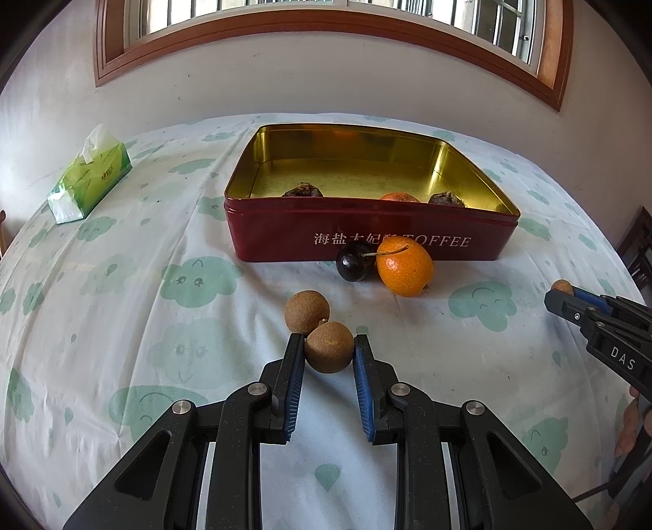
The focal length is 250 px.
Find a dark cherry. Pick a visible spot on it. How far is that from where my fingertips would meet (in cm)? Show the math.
Where the fingertips would meet: pixel (327, 341), depth ≈ 13.1 cm
Dark cherry: pixel (354, 267), depth ≈ 15.3 cm
Ahead = object depth - fingertip depth = 15.3 - 13.1 = 2.2 cm
Right of the fingertips ≈ 1.7 cm
Down from the fingertips ≈ -4.0 cm
Straight-line distance = sqrt(ahead^2 + right^2 + down^2) = sqrt(2.2^2 + 1.7^2 + (-4.0)^2) = 4.9 cm
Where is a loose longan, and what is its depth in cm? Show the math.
Pixel: (306, 312)
Edges: (286, 325), (324, 298)
Size in pixels = sqrt((324 - 286)^2 + (325 - 298)^2) = 47 px
Actual size ≈ 2.4 cm
Depth = focal length * actual size / size in pixels = 250 * 2.4 / 47 = 12.8 cm
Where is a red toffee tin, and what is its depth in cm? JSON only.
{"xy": [285, 228], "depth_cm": 15.5}
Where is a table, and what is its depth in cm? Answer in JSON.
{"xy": [122, 309], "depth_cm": 13.7}
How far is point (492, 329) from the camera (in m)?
0.148
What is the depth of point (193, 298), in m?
0.150
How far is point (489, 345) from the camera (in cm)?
13.9
